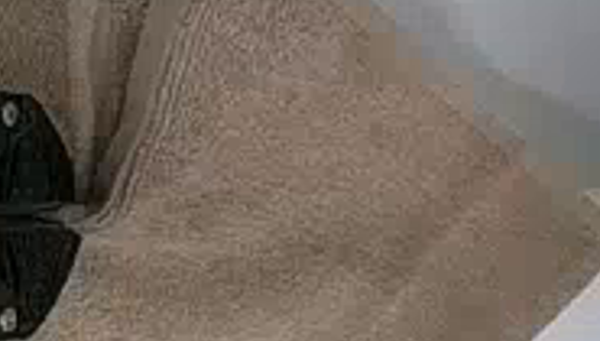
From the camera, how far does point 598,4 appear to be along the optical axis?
1.046ft

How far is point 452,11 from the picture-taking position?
296mm

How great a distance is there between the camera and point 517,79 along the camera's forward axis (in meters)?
0.324

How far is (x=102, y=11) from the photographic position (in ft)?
0.728

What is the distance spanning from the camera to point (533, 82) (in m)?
0.328

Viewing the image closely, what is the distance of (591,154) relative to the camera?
1.191 ft
